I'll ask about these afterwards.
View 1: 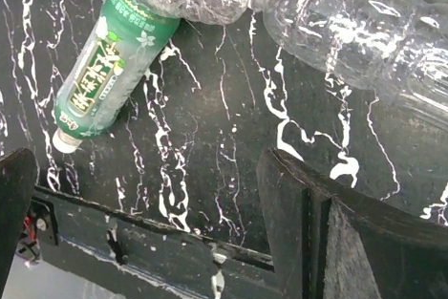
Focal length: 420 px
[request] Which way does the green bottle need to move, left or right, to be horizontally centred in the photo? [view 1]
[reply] right
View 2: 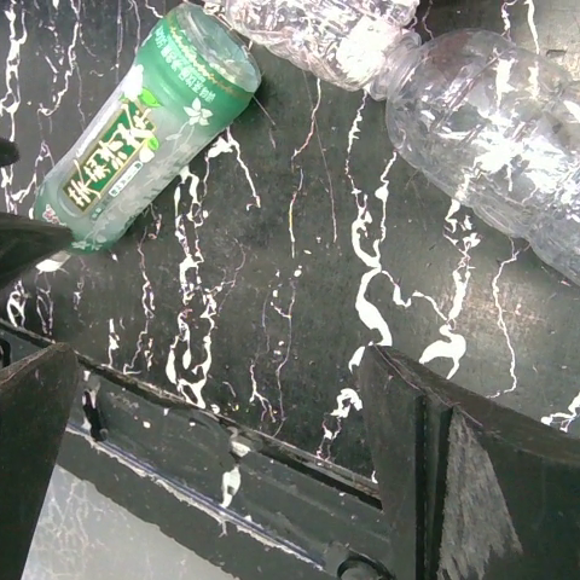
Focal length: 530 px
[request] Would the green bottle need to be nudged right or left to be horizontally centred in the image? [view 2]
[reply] right
